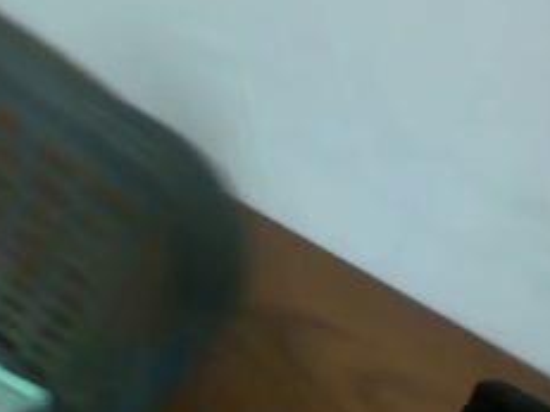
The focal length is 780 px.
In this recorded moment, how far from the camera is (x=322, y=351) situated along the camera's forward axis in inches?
25.99

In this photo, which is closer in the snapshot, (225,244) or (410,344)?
(225,244)

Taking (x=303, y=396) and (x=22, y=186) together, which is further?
(x=303, y=396)

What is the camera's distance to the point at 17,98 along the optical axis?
0.37m

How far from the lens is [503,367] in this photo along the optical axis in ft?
2.35

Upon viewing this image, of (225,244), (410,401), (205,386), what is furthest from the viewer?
(410,401)

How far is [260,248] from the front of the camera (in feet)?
2.30

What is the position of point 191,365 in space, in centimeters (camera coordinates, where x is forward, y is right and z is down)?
(31.1, -3.4, 6.3)

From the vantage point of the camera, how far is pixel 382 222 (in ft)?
2.24

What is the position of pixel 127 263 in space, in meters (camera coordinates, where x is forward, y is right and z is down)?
(0.386, -0.074, 0.029)

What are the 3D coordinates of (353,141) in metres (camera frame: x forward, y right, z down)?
(0.639, 0.058, -0.051)

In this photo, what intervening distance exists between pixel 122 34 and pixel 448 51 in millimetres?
260

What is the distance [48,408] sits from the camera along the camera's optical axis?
1.629 ft

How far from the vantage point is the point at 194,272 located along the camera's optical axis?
1.109ft

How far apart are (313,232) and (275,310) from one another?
0.293 ft

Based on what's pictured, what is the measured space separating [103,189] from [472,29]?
0.969ft

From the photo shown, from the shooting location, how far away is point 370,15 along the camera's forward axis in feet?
1.85

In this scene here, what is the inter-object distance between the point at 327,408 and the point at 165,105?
281mm

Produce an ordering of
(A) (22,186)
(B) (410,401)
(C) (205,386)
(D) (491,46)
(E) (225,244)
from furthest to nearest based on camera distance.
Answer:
1. (B) (410,401)
2. (C) (205,386)
3. (D) (491,46)
4. (A) (22,186)
5. (E) (225,244)

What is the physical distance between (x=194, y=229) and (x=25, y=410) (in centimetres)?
22.6

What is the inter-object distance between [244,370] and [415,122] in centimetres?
22.8

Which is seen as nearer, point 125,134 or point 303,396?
point 125,134

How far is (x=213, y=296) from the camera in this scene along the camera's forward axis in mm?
324
